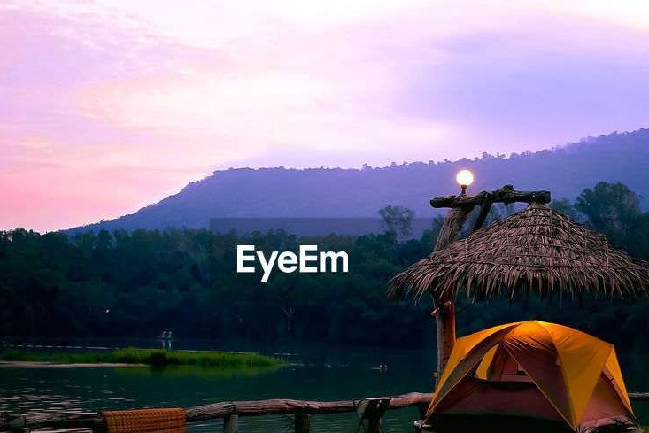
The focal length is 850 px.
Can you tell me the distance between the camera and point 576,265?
14.6 meters

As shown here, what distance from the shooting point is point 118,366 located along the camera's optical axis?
5617 centimetres

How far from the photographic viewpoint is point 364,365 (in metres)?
64.3

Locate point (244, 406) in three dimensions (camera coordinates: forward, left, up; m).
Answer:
(13.95, 1.31, -3.15)

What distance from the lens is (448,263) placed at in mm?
15298

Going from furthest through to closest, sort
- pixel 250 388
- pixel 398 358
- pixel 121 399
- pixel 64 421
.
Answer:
pixel 398 358, pixel 250 388, pixel 121 399, pixel 64 421

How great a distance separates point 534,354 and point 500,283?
4.69 feet

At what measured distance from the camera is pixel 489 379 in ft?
45.5

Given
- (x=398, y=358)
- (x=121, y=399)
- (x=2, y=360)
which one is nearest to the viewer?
(x=121, y=399)

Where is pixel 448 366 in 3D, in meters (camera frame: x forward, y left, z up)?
(14.70, -2.18, -2.64)

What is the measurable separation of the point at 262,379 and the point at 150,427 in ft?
113

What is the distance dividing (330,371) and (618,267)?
4263 centimetres

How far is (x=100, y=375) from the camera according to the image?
4753 centimetres

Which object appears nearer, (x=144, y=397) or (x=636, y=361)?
(x=144, y=397)

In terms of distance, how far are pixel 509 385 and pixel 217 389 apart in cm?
2785

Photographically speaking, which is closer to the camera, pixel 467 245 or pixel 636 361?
pixel 467 245

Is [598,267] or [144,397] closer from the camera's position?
[598,267]

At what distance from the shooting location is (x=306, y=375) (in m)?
52.0

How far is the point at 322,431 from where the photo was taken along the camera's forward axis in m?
24.9

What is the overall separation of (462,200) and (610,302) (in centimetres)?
6655

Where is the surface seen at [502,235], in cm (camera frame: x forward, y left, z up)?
(1554, -330, -35)

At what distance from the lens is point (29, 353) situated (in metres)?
62.2

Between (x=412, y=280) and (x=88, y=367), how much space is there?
4217cm
